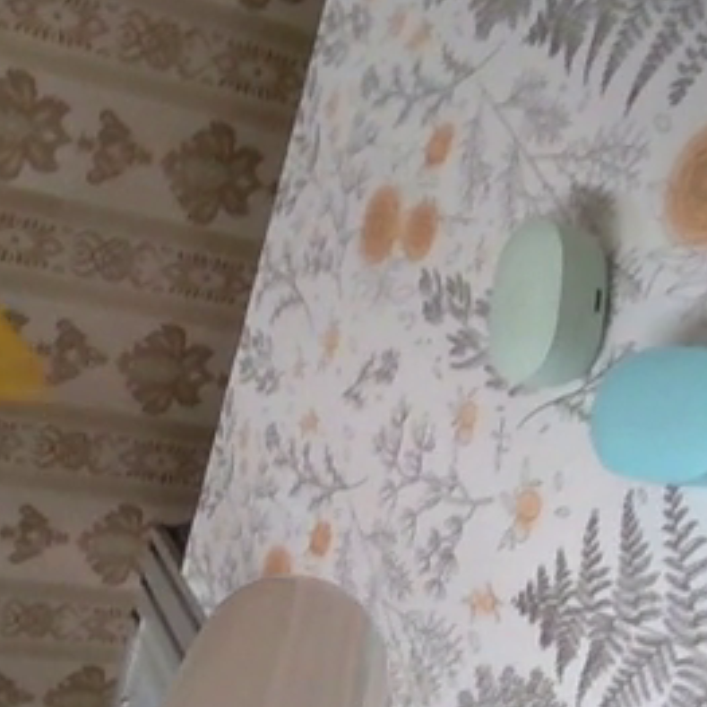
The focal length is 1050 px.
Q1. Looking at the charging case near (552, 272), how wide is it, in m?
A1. That'd be about 0.042 metres.

